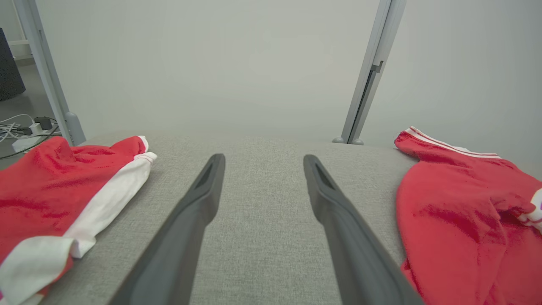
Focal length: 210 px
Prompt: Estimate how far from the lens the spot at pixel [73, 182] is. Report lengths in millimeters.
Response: That's 191 mm.

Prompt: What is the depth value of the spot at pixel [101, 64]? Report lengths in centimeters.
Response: The spot at pixel [101, 64] sits about 64.8 cm away.

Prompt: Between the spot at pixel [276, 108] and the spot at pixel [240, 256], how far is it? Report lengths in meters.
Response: 0.558 m or so.

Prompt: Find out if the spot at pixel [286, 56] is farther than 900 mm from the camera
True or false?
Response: False

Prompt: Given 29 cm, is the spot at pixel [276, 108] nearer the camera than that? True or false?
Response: False

